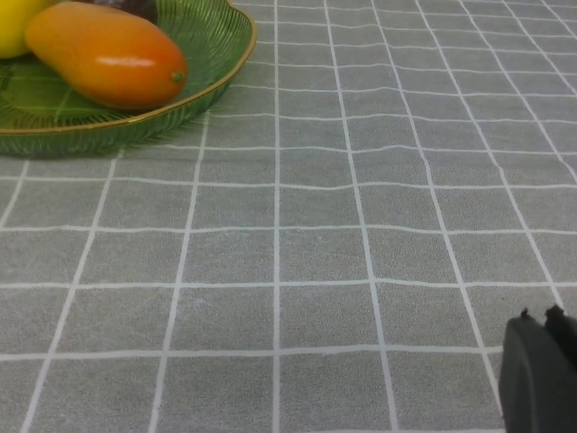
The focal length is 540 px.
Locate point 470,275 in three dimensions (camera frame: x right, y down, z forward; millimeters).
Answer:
(97, 31, 284)

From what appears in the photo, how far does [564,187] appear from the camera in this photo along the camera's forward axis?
1.120ft

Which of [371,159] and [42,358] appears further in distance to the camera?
[371,159]

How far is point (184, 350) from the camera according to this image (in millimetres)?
247

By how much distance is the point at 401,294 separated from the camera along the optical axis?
273 millimetres

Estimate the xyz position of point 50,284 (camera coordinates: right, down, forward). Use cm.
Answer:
(-11.5, 3.3, 27.4)

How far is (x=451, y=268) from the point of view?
0.287 meters

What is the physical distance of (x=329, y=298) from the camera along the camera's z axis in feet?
0.885

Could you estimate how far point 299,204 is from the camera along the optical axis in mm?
322

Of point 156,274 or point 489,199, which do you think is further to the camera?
point 489,199

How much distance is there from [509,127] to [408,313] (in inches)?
7.87

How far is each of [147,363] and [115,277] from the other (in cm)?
5.5

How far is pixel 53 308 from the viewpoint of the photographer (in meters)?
0.263

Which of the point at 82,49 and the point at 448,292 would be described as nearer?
the point at 448,292

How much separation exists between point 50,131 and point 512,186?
10.76 inches

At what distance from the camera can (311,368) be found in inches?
9.48

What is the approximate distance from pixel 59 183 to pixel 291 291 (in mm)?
156

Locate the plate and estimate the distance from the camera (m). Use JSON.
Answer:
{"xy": [81, 135], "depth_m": 0.313}
